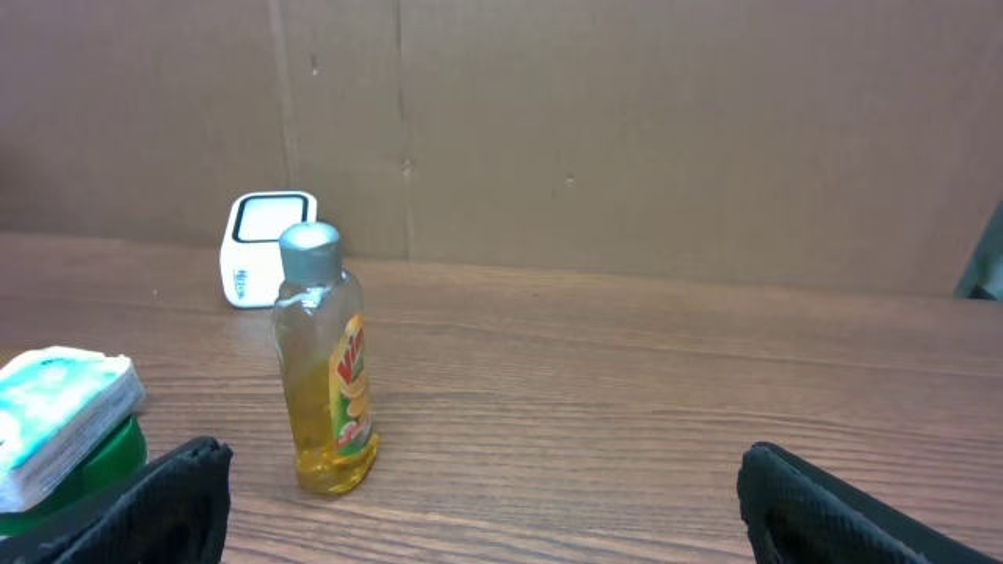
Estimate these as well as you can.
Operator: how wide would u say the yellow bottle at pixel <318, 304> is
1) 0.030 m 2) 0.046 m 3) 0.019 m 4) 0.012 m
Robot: 2
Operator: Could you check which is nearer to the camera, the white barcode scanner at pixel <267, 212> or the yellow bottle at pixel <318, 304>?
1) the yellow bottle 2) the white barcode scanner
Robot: 1
